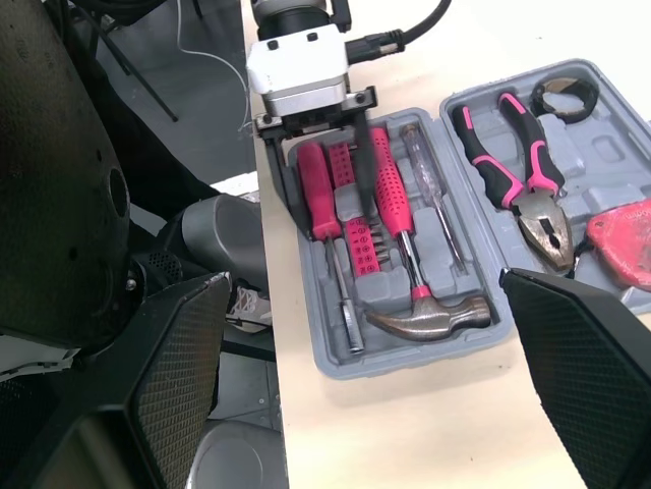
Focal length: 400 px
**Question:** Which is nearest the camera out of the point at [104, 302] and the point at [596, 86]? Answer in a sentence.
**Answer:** Looking at the point at [104, 302] and the point at [596, 86], what sits nearer the lens is the point at [104, 302].

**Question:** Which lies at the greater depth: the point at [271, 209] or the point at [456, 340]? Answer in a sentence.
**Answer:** From the camera's viewpoint, the farther of the point at [271, 209] and the point at [456, 340] is the point at [271, 209].

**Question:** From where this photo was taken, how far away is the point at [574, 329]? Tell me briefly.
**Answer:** The camera is separated from the point at [574, 329] by 7.1cm.

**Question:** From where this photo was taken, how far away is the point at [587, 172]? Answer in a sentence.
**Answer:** The estimated depth of the point at [587, 172] from the camera is 26.7cm.

